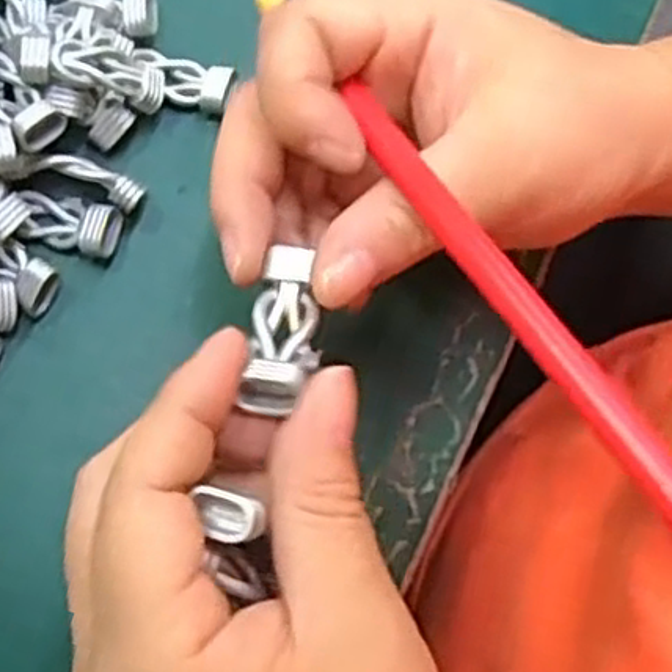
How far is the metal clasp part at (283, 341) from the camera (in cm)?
22.6
